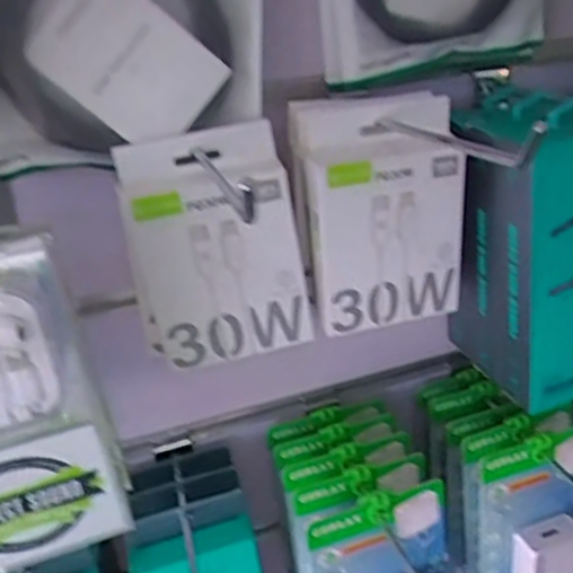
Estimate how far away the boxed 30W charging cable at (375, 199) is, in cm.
37.1
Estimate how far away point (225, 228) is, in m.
0.35
